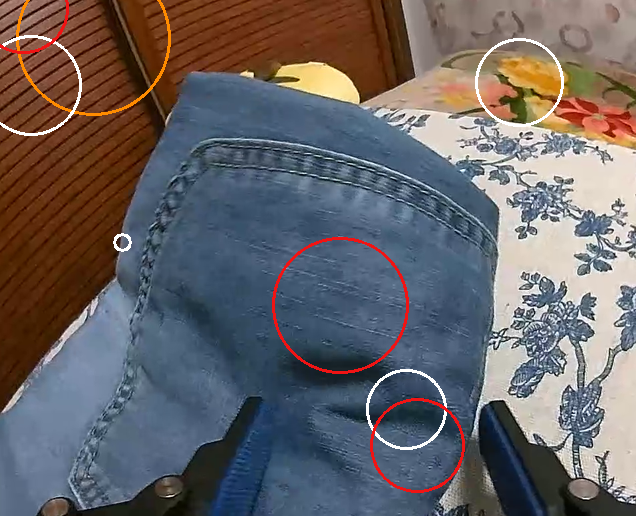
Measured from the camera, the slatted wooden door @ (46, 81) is 516 mm away.
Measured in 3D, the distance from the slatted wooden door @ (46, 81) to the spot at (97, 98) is 100 mm.
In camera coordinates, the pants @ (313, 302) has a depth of 114 mm.
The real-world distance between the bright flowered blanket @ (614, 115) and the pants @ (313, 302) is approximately 997 mm.
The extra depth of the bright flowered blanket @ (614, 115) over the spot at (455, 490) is 654 mm.
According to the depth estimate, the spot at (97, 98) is 592 mm from the camera.
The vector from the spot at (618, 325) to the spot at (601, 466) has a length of 60 mm.
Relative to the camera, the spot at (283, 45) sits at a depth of 825 mm.
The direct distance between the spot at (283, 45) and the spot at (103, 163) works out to 449 mm.
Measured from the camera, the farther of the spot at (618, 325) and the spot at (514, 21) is the spot at (514, 21).
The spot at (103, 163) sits 636 mm from the camera.
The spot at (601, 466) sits 98 mm from the camera.
